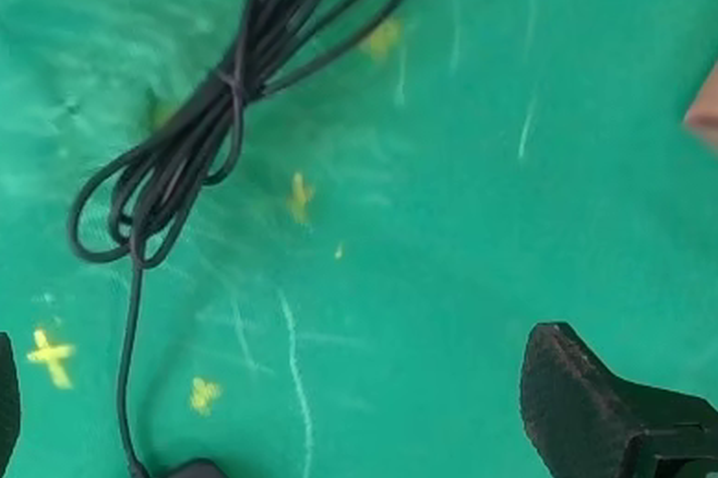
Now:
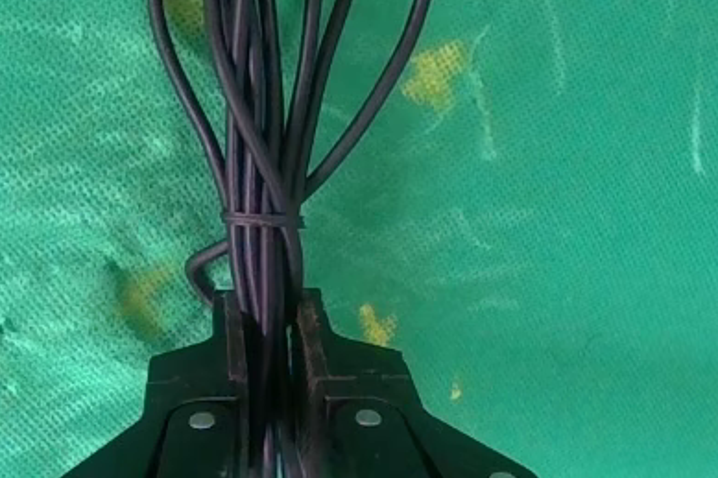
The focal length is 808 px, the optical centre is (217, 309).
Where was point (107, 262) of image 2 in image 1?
[148, 88]
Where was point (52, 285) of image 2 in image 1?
[110, 91]
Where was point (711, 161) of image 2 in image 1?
[530, 153]
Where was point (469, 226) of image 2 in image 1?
[375, 143]
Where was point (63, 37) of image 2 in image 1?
out of view
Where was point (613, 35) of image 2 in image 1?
[491, 51]
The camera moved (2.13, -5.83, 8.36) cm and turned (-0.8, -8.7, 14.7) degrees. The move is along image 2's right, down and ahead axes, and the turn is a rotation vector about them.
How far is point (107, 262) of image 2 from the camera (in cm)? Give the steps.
In image 1: (148, 88)
Lens distortion: small
Without the rotation = (148, 88) rotated by (0.8, 8.7, -14.7) degrees = (214, 87)
Shift in y = 87 - 262 = -175 px
Pixels from centre = 87 - 309 = -222 px
Depth = (focal length * move down - pixels from centre * move ahead) / shift = (808 * (-5.83) - (-222) * 8.36) / (-175) = (-4710.64 - (-1855.92)) / (-175) = -2854.72 / (-175) = 16.3 cm
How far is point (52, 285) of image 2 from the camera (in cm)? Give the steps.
In image 1: (110, 91)
Lens distortion: small
Without the rotation = (110, 91) rotated by (0.8, 8.7, -14.7) degrees = (179, 100)
Shift in y = 100 - 285 = -185 px
Pixels from centre = 100 - 309 = -209 px
Depth = (focal length * move down - pixels from centre * move ahead) / shift = (808 * (-5.83) - (-209) * 8.36) / (-185) = (-4710.64 - (-1747.24)) / (-185) = -2963.4 / (-185) = 16.0 cm
